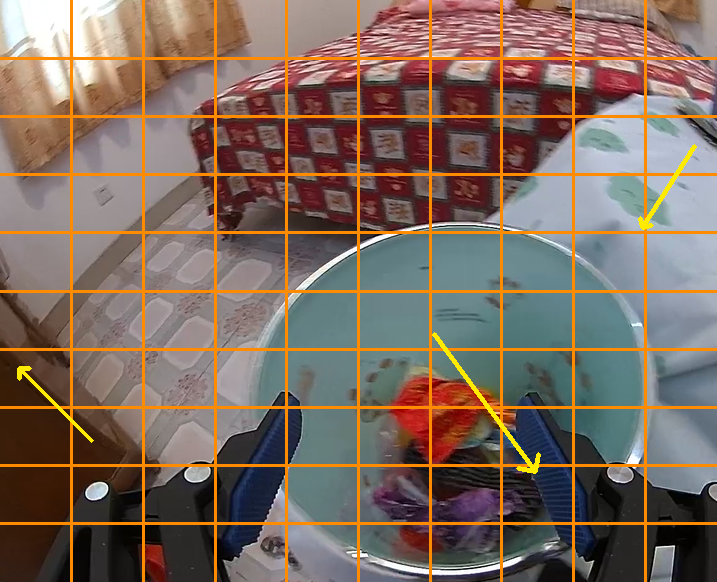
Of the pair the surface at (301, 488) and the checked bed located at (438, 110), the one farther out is the checked bed located at (438, 110).
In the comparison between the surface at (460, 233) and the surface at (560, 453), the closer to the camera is the surface at (560, 453).
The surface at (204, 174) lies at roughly 1266 mm from the camera.
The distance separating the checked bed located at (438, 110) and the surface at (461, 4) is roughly 1610 mm.
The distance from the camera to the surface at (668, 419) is 150 mm.
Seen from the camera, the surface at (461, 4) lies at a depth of 1634 mm.
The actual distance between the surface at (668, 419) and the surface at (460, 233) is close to 188 mm.
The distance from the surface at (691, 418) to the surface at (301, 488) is 217 mm.
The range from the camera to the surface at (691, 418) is 137 mm.
